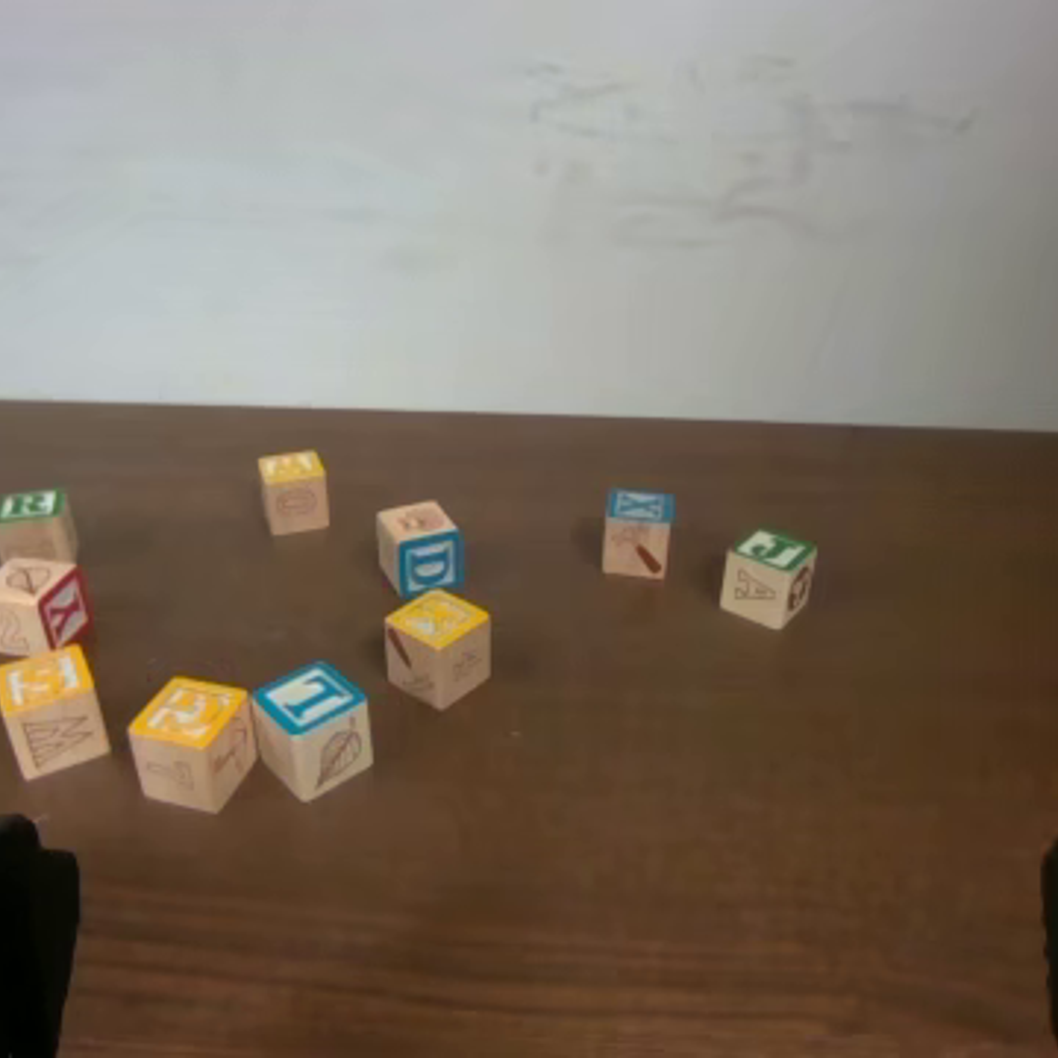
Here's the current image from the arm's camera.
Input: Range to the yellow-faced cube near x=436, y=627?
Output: Around 0.373 m.
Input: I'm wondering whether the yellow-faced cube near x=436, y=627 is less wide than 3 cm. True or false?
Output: False.
